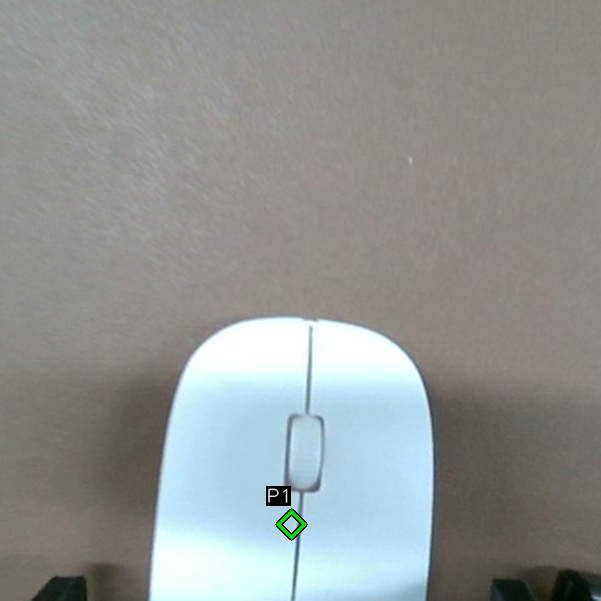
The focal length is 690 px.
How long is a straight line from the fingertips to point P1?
2.8 centimetres
